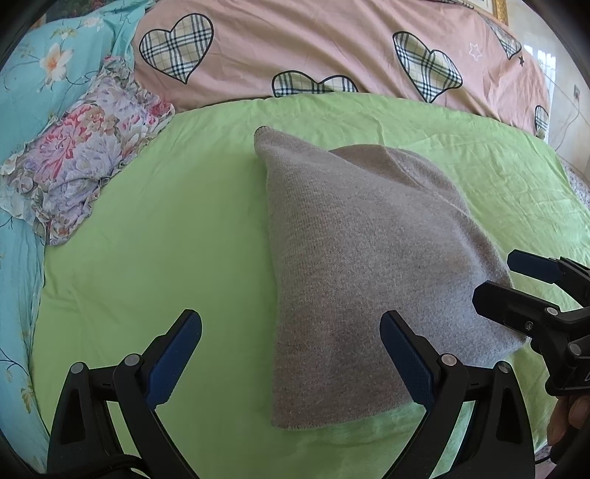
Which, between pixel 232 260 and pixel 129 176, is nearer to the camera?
pixel 232 260

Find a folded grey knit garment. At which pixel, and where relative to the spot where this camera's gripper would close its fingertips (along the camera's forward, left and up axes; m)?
(361, 265), offset (0.018, -0.047, 0.023)

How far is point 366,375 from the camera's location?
0.407ft

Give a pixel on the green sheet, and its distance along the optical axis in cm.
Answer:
(177, 228), 25.7 cm

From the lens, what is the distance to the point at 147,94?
1.326 ft

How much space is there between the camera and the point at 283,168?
0.20 meters

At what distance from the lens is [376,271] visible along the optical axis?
148 mm

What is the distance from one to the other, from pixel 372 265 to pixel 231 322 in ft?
0.41

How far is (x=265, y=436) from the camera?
0.405 ft

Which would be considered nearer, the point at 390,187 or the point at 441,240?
the point at 441,240

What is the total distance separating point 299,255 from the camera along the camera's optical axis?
154 millimetres

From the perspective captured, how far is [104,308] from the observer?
185 millimetres

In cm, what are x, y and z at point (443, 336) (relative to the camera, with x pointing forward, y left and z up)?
(13.2, -11.1, -6.4)

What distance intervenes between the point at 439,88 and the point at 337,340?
2.158 ft

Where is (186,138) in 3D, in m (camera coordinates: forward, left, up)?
(0.387, 0.213, 0.223)

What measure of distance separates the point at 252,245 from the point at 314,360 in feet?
0.46

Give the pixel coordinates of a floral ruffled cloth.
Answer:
[81, 158]

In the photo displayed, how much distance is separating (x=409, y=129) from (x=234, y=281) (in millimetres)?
440

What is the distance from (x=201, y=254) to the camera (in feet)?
0.76
